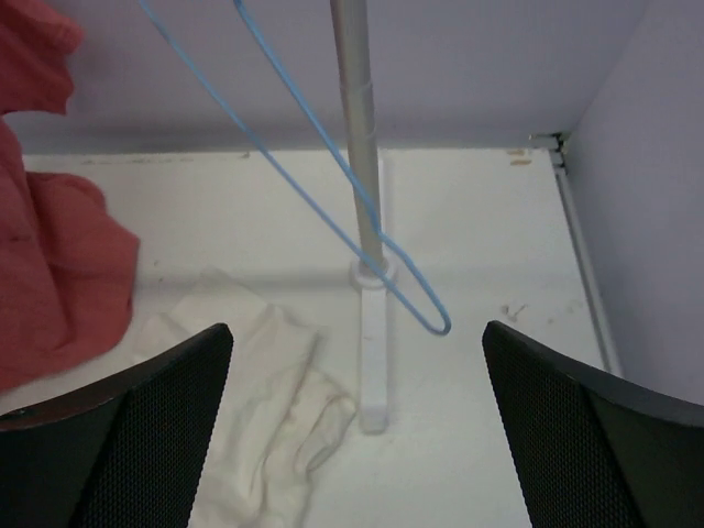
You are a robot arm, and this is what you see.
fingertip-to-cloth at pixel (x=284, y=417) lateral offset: left by 8.2 cm
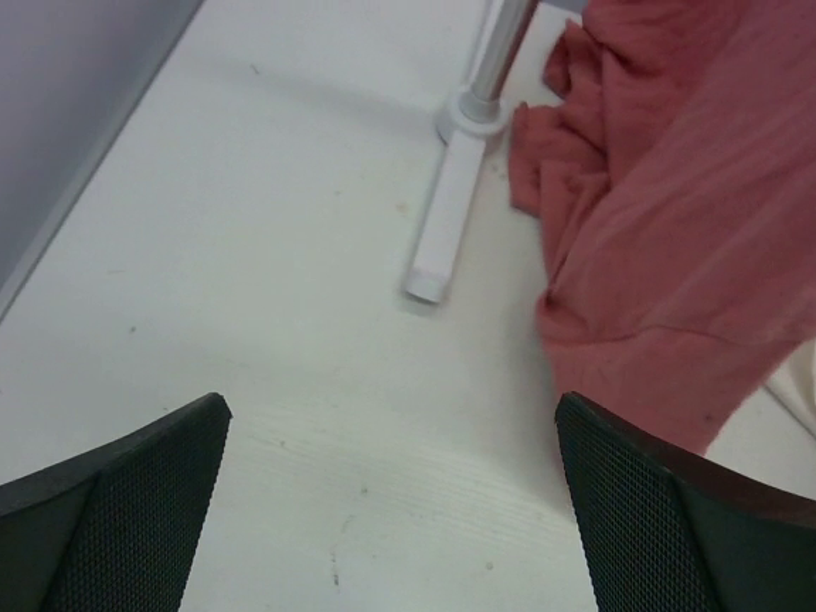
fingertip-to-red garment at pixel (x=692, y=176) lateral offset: right by 14.6 cm
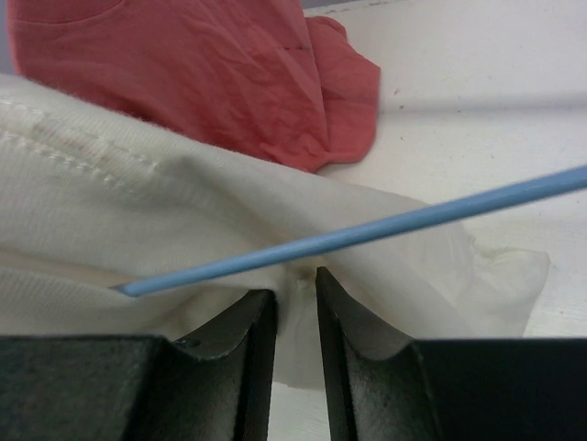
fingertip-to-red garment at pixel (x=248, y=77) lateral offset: left by 5.6 cm
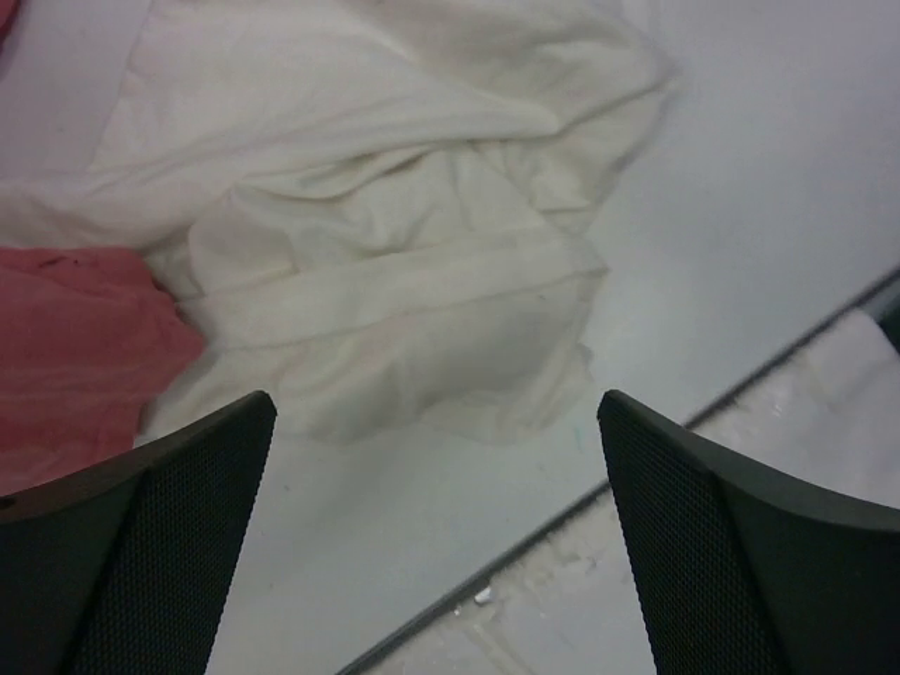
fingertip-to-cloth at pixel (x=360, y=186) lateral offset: left by 3.6 cm
